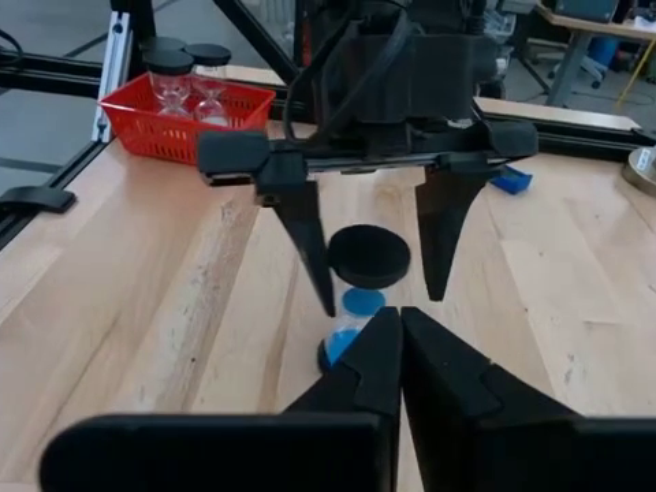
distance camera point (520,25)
roughly 77.3 in
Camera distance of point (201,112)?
roughly 18.8 in
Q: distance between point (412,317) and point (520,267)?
roughly 13.2 in
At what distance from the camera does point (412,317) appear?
roughly 3.8 in
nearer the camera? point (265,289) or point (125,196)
point (265,289)
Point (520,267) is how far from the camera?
roughly 15.5 in
